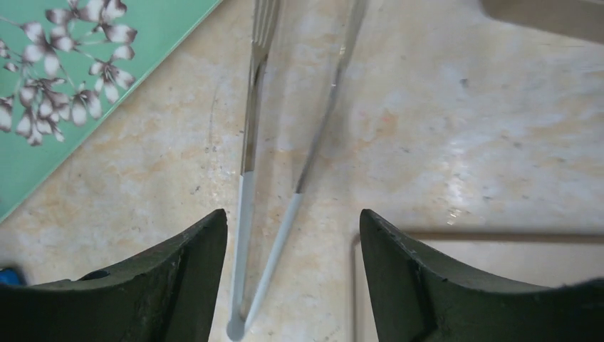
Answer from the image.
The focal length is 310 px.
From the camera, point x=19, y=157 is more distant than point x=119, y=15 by 4.7 cm.
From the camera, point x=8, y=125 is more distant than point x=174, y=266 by 20.4 cm.
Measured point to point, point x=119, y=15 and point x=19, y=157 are 17.4 cm apart.
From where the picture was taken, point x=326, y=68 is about 22.5 cm away.
